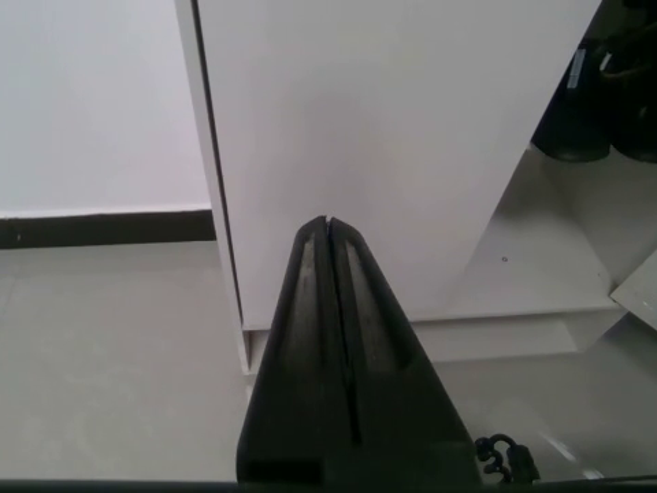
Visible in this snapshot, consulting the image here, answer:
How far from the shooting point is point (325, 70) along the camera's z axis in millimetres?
237

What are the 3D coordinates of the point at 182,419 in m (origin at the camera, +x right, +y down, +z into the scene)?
(-0.165, 0.194, 0.482)

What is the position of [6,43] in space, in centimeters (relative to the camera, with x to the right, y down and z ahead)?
(-31.6, -19.9, 40.6)

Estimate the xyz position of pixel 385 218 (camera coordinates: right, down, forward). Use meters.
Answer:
(0.040, -0.021, 0.332)

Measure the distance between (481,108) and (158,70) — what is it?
1.094 feet

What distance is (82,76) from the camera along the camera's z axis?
43.9 cm

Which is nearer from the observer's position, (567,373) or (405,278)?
(405,278)

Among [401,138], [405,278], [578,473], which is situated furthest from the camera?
[578,473]

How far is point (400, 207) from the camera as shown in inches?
12.78

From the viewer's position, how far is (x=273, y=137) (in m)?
0.264

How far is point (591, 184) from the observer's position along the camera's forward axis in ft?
1.678

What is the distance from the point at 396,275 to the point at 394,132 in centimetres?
14.9

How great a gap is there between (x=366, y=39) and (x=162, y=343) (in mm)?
441

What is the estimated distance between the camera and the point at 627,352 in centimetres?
58.9

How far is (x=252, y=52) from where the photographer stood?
224mm

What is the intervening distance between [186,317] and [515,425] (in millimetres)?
412

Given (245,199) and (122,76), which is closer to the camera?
(245,199)

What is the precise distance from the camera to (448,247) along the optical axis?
36.7 centimetres

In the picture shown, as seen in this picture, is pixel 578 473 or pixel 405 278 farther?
pixel 578 473

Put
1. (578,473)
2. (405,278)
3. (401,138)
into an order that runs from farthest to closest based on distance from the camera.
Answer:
(578,473) → (405,278) → (401,138)

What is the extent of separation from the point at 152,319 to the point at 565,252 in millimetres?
493

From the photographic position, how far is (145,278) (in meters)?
0.584

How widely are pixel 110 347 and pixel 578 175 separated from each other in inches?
23.22
